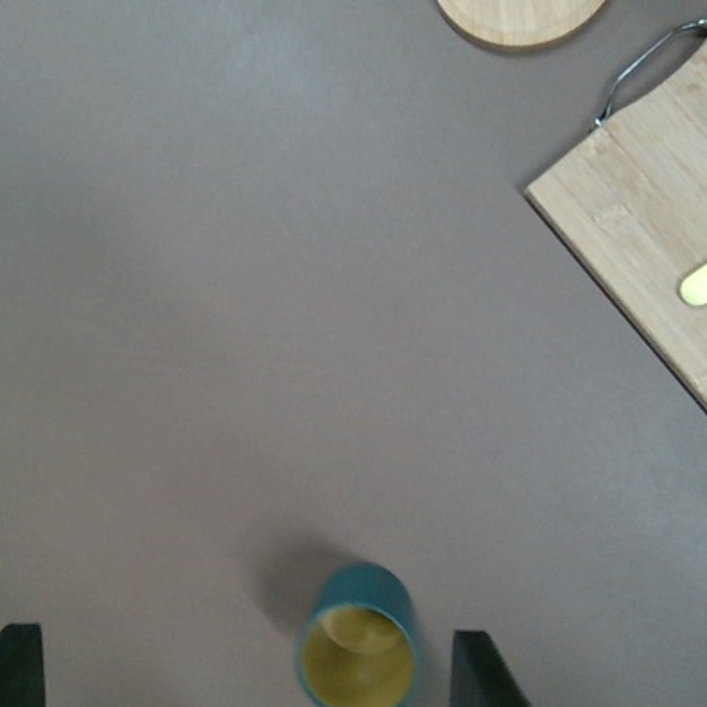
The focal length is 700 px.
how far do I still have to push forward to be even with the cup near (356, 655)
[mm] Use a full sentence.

The approach depth from the fingertips to the cup near (356, 655) is about 346 millimeters.

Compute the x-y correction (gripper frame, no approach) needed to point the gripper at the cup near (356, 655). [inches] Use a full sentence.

Aligning the claw with the cup near (356, 655) in gripper coordinates takes 2.3 inches right and 6.2 inches down.

